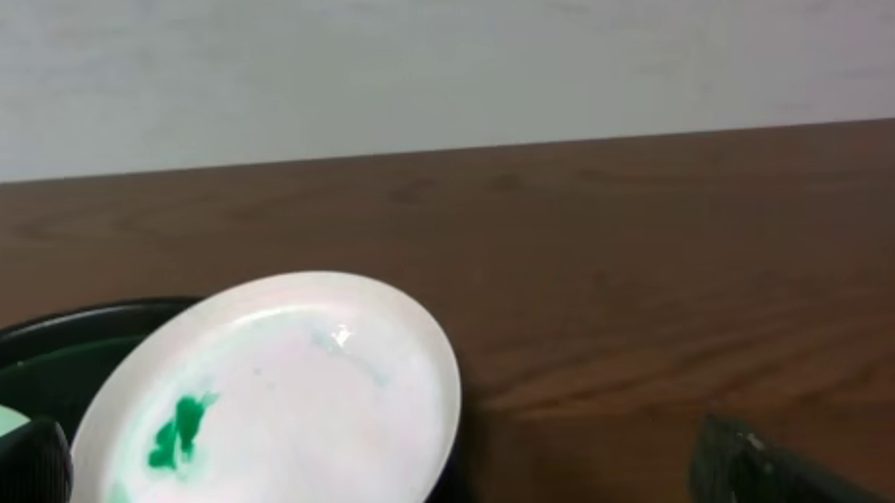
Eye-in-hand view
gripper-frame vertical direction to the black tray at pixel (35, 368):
down
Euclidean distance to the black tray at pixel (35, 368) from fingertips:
0.35 meters
